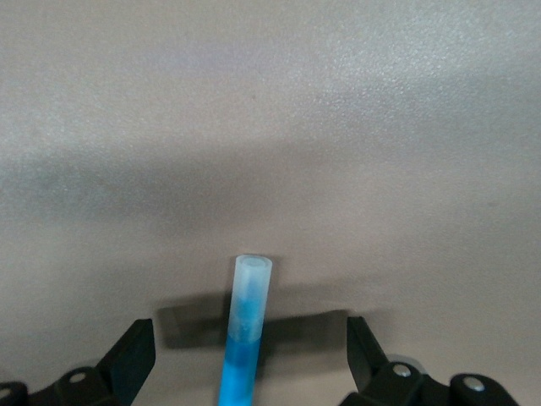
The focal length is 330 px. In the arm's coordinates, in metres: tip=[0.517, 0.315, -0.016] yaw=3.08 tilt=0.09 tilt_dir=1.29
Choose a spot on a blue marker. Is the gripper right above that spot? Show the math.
Blue marker: at (243, 331)
Spot straight below the gripper: (250, 323)
Gap right in the picture ≈ -0.001 m
Gap up in the picture ≈ 0.011 m, after correcting for the viewing angle (in raw pixels, the point is below the landing spot)
Picture right, in the arm's axes = (cos(yaw), sin(yaw)) = (cos(3.08), sin(3.08)) = (-0.998, 0.062)
Picture up, in the arm's axes = (-sin(yaw), cos(yaw)) = (-0.062, -0.998)
Move = gap right * picture right + gap up * picture up = -0.001 * (-0.998, 0.062) + 0.011 * (-0.062, -0.998) = (0.000, -0.011) m
New position = tip + move = (0.517, 0.315) + (0.000, -0.011) = (0.517, 0.304) m
Length of the move = sqrt(0.000^2 + (-0.011)^2) = 0.011 m
Lined up (within 0.02 m)? 0.011 < 0.02, so yes
